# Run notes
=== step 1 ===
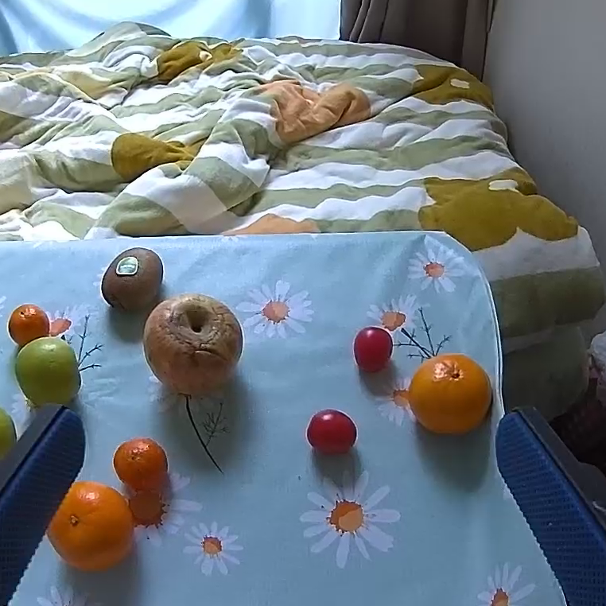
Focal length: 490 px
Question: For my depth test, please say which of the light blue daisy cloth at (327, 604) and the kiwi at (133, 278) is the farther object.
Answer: kiwi

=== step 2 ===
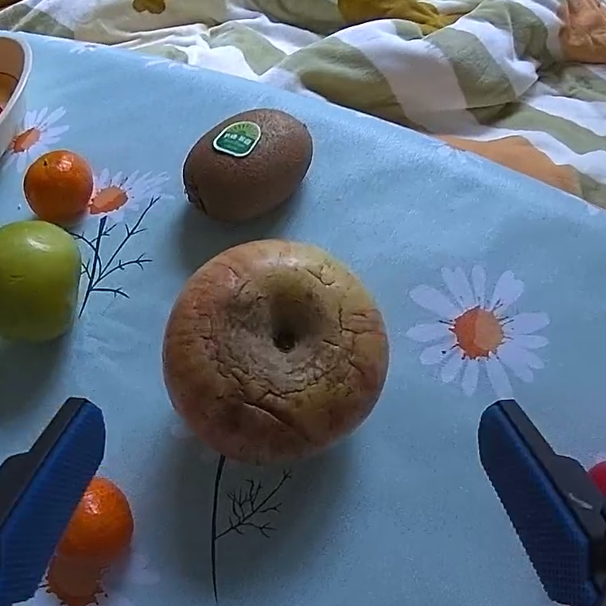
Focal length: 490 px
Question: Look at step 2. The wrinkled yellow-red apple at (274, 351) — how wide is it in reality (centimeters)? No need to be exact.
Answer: 7

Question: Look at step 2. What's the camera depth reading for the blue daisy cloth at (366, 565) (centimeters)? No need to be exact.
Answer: 15

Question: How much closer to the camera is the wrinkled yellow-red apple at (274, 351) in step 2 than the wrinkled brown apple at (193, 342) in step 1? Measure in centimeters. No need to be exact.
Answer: 18

